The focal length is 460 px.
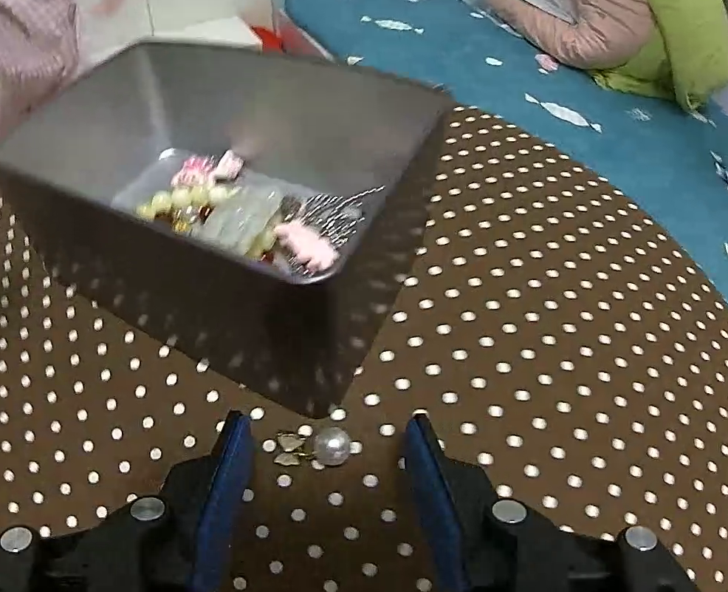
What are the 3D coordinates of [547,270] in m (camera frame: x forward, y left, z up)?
(0.189, -0.081, 0.011)

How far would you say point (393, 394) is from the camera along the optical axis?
0.151m

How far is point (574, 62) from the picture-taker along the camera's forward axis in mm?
971

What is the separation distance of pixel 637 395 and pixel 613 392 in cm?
1.2

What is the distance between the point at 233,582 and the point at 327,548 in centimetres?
3.0

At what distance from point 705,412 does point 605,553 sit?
0.424ft

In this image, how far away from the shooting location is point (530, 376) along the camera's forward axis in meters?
0.157

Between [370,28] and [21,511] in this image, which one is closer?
[21,511]

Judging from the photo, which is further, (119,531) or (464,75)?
(464,75)

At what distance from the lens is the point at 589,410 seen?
0.149 meters

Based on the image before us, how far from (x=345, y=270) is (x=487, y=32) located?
1.280 meters

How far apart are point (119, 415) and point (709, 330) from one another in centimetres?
25.7

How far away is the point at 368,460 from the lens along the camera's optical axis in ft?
0.448

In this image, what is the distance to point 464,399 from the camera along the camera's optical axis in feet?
0.494

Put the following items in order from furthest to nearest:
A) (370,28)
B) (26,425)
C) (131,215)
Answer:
(370,28), (26,425), (131,215)

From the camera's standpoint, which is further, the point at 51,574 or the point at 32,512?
the point at 32,512

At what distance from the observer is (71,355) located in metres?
0.149

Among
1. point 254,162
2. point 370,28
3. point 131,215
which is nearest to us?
point 131,215

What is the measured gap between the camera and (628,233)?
208 millimetres

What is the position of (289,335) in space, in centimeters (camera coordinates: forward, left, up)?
(10.9, 1.8, -0.9)

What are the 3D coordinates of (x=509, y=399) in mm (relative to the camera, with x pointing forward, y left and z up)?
(151, -51, -36)

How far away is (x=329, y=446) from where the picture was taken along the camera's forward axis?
13.4 centimetres

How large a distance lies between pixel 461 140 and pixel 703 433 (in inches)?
7.57
